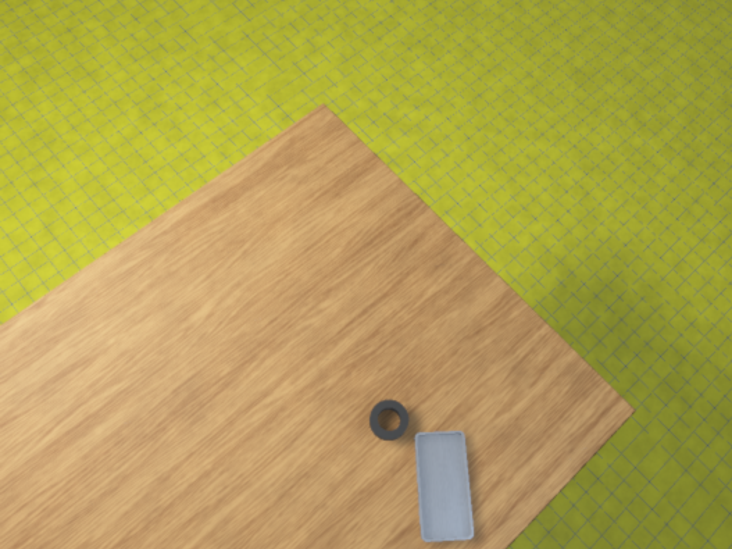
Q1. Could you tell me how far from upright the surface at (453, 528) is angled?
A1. 89 deg

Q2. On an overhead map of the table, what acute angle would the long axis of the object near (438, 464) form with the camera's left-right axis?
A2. 88 deg

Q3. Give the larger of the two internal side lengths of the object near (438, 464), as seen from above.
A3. 13 centimetres

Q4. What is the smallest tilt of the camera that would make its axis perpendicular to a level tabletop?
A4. 22 deg

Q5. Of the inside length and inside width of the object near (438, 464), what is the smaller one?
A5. 6 centimetres

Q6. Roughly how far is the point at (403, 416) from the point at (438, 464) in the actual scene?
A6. 8 centimetres

